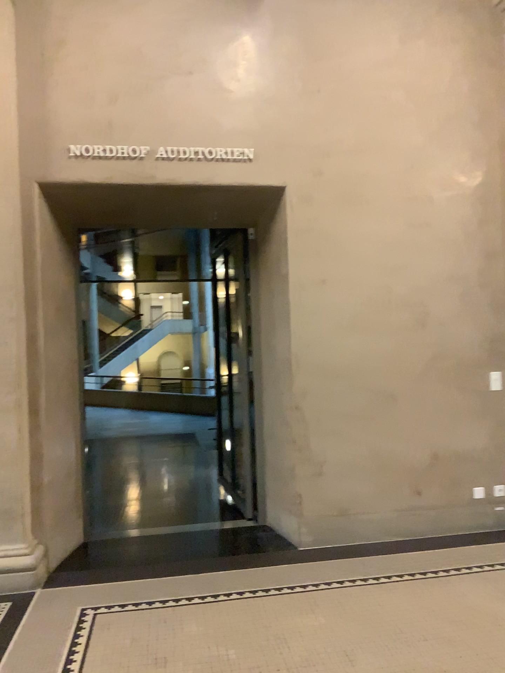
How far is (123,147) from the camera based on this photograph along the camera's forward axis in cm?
401

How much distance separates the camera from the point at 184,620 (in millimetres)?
3123

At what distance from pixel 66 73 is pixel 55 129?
15.9 inches

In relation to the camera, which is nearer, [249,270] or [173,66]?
[173,66]

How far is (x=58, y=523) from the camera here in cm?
402

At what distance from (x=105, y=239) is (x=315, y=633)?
3374 mm

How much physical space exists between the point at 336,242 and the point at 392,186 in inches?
24.5

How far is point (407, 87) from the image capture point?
4.33 meters

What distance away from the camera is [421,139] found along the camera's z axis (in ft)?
14.3

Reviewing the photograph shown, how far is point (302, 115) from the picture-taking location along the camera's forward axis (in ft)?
13.8

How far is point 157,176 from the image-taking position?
4023mm

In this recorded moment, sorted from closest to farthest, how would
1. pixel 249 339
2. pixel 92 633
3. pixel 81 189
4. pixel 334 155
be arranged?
1. pixel 92 633
2. pixel 81 189
3. pixel 334 155
4. pixel 249 339

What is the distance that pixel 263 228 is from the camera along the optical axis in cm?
450

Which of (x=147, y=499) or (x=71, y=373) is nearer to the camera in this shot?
(x=71, y=373)

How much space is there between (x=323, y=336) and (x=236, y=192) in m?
1.25

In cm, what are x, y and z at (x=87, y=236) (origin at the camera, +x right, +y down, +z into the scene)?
(-135, -76, 460)

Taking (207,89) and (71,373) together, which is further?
(71,373)

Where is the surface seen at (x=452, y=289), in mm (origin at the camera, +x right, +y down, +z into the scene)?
(1569, -312, 4371)

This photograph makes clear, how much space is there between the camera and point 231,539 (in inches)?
172

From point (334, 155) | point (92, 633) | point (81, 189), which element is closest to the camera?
point (92, 633)

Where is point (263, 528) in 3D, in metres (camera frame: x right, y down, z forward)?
(0.10, 1.64, 4.61)

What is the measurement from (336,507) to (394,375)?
1085 millimetres

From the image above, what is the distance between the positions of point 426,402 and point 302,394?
986 mm
